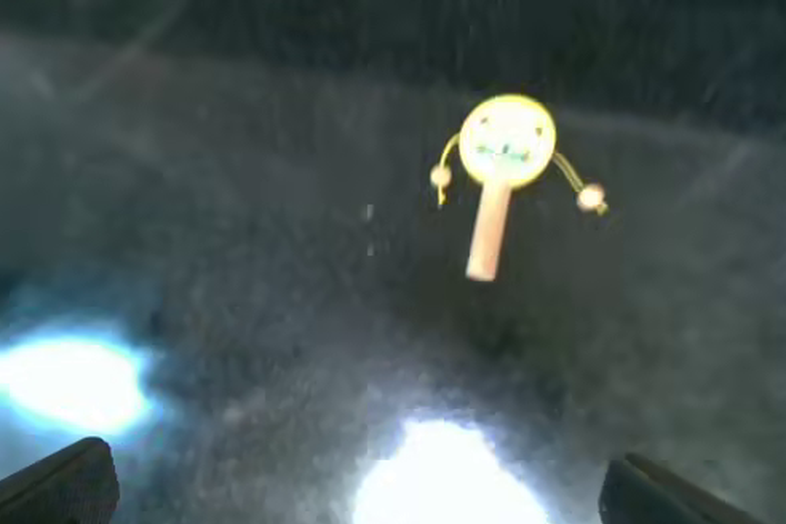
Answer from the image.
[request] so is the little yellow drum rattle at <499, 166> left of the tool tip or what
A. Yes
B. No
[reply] B. No
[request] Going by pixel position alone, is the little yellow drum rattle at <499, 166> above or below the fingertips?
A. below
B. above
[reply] B. above
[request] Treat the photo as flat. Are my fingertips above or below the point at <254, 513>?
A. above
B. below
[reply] A. above
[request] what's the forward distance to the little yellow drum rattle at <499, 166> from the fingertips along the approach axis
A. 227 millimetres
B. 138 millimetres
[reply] A. 227 millimetres
